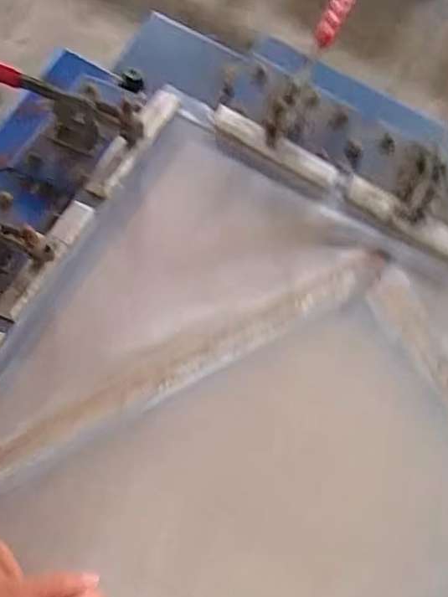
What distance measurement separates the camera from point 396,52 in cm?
184.6

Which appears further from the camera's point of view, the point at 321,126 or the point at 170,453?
the point at 321,126

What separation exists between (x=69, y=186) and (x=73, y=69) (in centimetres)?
19.3

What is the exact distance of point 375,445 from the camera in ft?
1.64

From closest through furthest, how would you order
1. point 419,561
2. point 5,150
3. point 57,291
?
point 419,561, point 57,291, point 5,150

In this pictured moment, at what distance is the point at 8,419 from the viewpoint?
48.9 centimetres

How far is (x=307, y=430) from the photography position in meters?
0.51

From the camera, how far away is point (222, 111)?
0.63 meters

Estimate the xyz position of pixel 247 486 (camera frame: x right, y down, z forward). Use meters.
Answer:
(0.025, 0.202, 0.502)

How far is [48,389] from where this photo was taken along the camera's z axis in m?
0.50

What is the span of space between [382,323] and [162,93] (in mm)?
354

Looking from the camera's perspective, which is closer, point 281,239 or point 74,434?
point 74,434

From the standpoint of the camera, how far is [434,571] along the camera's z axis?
44.4 centimetres

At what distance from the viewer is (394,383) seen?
1.684ft

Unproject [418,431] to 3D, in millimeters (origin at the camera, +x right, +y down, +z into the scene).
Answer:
(195, 140, 497)

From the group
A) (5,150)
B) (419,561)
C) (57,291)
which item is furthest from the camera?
(5,150)

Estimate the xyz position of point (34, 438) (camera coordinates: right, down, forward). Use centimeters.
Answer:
(-18.9, 14.5, 48.5)

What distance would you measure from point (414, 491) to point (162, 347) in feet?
0.96

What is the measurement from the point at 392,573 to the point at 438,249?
1.119ft

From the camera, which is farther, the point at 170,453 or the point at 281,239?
the point at 281,239

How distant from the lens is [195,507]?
49.5cm

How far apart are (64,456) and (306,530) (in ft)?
0.85

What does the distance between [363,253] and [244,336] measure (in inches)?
6.40
